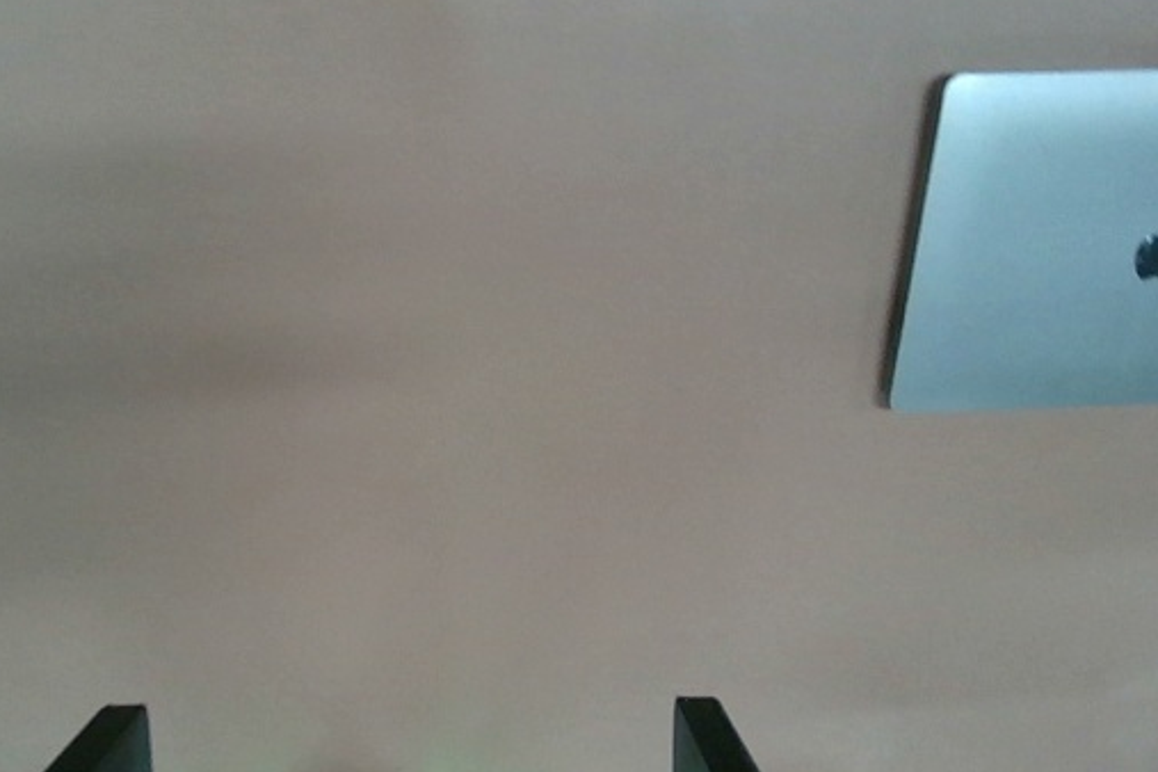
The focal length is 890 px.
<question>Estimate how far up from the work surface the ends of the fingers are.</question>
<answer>Roughly 15.3 inches</answer>
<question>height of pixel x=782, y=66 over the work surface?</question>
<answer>Roughly 0.0 inches</answer>
